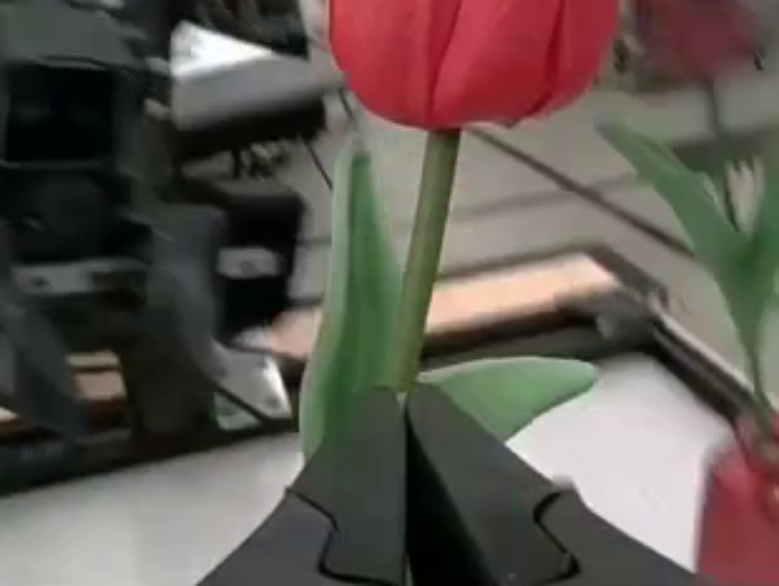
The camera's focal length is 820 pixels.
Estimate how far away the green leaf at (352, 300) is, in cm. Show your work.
True size ≈ 1.1 cm
Edge pixels: (325, 296), (395, 307)
Size in the image = sqrt((395 - 325)^2 + (307 - 296)^2) = 71 px
Depth = focal length * true size / size in the image = 820 * 1.1 / 71 = 12.7 cm
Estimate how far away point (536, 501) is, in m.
0.071
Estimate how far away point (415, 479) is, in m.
0.085
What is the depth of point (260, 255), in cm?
33.0
